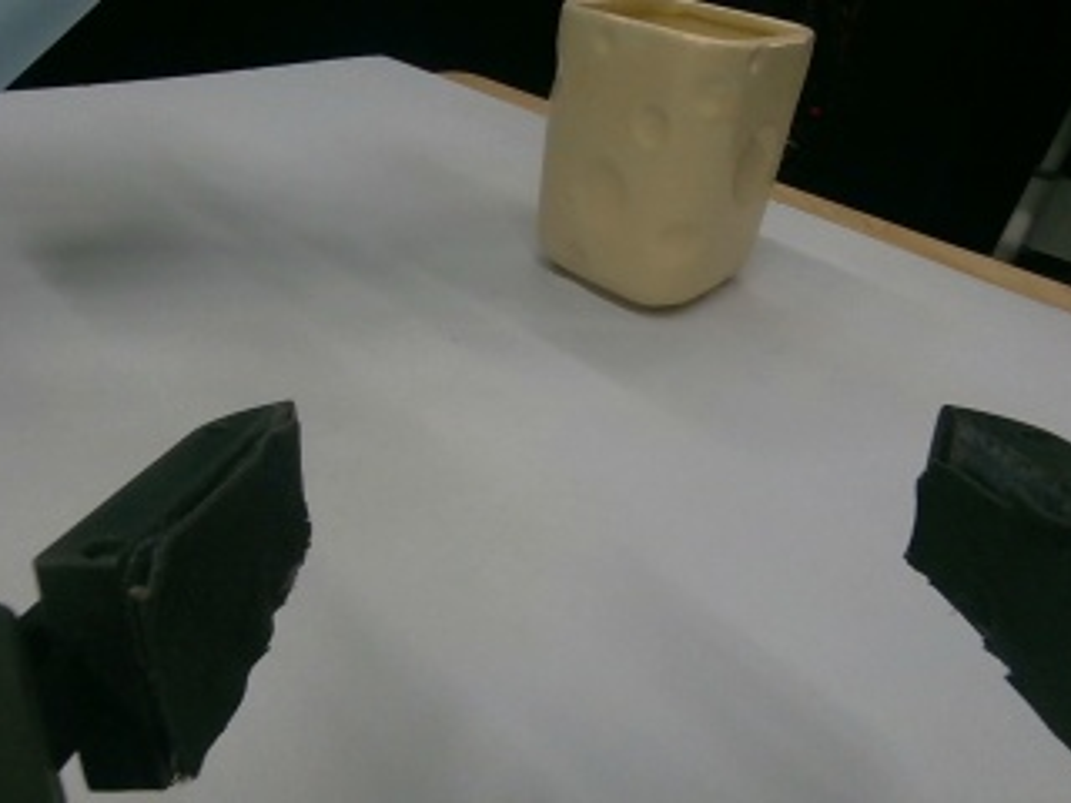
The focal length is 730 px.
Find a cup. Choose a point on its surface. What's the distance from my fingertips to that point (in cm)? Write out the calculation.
Where the fingertips would meet: pixel (591, 443), depth ≈ 11.2 cm
Cup: pixel (681, 75), depth ≈ 25.8 cm
Ahead = object depth - fingertip depth = 25.8 - 11.2 = 14.6 cm
Right of the fingertips ≈ 4.3 cm
Down from the fingertips ≈ -12.2 cm
Distance = sqrt(ahead^2 + right^2 + down^2) = sqrt(14.6^2 + 4.3^2 + (-12.2)^2) = 19.5 cm
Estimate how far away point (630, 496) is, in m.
0.224
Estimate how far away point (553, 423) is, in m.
0.250
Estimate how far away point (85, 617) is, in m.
0.060
